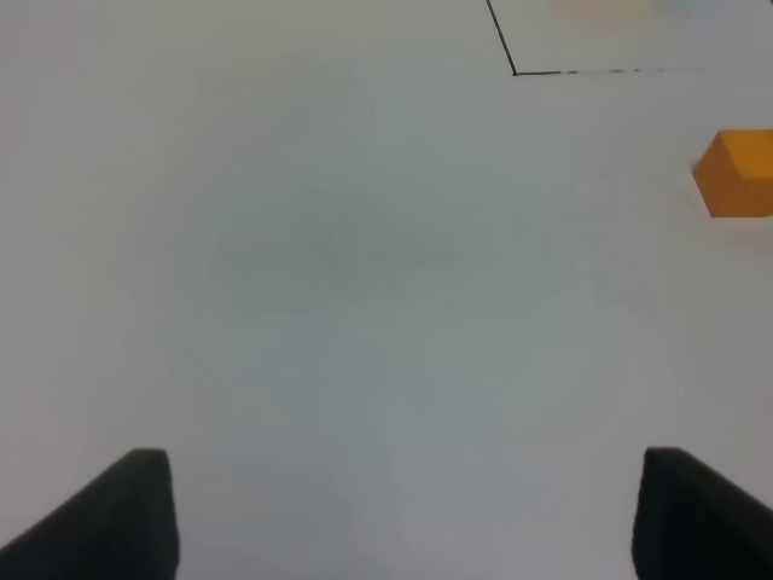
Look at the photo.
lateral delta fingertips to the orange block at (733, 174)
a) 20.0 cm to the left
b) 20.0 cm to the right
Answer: b) 20.0 cm to the right
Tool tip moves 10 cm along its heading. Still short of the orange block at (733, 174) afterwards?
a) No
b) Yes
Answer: b) Yes
